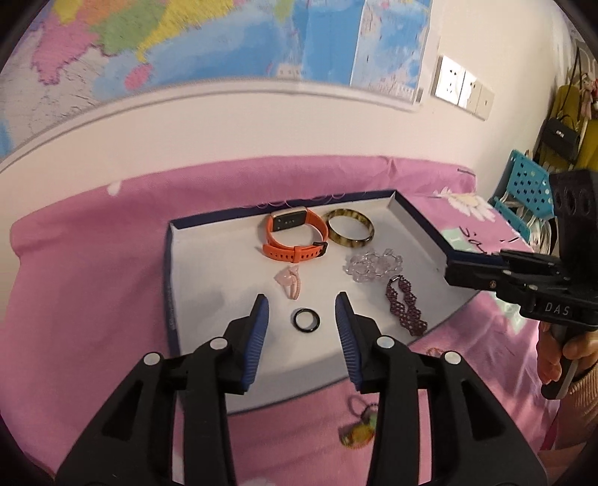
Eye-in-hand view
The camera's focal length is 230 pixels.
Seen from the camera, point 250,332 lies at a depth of 0.087 meters.
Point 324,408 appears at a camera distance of 0.134 meters.
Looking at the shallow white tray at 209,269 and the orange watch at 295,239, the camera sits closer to the shallow white tray.
